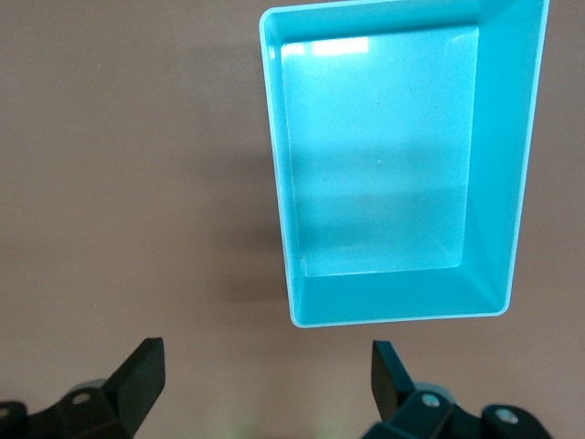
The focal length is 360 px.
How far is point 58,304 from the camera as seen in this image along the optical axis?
0.516 metres

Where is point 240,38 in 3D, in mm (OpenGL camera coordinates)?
(-61, 206, -397)

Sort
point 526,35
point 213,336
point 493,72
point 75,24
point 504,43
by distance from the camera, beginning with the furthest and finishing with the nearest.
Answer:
point 213,336
point 75,24
point 493,72
point 504,43
point 526,35

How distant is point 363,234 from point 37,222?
17.33 inches

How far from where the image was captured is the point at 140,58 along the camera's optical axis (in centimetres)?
40.6

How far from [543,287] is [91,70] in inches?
25.50

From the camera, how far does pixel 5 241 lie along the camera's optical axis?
1.592 feet

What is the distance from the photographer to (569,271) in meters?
0.478

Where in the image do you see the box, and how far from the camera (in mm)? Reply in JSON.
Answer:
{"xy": [402, 308], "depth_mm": 402}

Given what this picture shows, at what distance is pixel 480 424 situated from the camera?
99 millimetres

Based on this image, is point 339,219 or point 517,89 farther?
point 339,219

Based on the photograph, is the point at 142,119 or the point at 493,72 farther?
the point at 142,119

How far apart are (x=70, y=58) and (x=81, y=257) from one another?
257 millimetres

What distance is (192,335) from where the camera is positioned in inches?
20.73

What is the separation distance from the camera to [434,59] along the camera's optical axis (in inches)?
15.63

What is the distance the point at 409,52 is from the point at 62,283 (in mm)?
552

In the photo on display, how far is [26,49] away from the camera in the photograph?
1.333 feet

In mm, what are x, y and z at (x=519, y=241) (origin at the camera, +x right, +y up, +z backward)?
(299, -28, -466)
